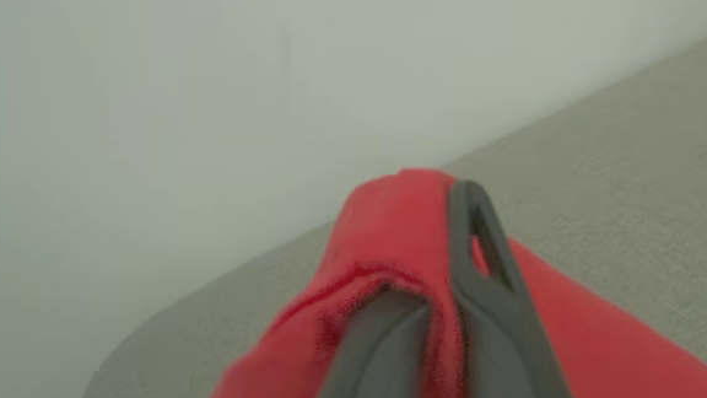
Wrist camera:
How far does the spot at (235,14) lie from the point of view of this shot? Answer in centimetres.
Its depth is about 45.8 centimetres.
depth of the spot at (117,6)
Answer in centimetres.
About 42.0 centimetres from the camera.
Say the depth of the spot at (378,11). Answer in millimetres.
It's 511 millimetres away.
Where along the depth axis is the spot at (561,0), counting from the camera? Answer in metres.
Close to 0.596 metres.
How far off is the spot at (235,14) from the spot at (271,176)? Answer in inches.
Roughly 5.7 inches in a straight line.
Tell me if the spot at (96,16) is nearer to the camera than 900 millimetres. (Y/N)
Y
